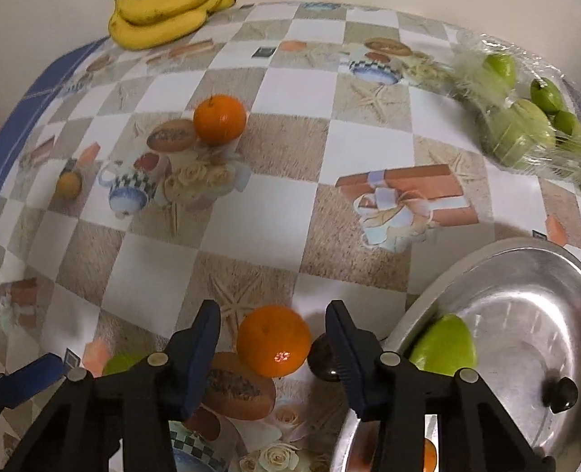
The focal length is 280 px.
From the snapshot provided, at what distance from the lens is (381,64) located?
0.225 m

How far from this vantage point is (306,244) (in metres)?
0.170

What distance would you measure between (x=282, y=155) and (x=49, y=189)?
25.9 centimetres

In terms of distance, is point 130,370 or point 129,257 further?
point 129,257

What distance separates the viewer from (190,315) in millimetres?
160

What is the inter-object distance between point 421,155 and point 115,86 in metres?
0.354

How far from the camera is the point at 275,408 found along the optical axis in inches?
5.33

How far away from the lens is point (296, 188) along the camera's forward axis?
0.183 metres

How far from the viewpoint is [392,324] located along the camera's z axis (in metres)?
0.147

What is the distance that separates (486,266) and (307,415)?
129 mm

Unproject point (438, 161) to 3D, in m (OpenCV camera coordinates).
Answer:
(0.112, -0.055, 0.182)

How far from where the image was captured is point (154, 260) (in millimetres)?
174

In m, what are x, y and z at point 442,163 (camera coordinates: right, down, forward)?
(0.115, -0.054, 0.182)

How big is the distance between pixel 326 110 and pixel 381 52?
0.117 m

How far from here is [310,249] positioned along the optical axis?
0.168 m

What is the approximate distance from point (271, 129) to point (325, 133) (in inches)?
1.65

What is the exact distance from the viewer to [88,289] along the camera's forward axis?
171 mm

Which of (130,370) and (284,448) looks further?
(284,448)

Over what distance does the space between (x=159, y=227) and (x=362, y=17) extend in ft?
1.123

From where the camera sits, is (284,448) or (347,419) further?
(284,448)

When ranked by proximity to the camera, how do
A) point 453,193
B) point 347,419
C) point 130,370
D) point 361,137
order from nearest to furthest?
point 130,370, point 347,419, point 453,193, point 361,137

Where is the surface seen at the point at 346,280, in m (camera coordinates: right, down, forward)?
(0.033, 0.026, 0.159)

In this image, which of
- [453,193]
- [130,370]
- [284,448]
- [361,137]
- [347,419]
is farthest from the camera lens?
[361,137]
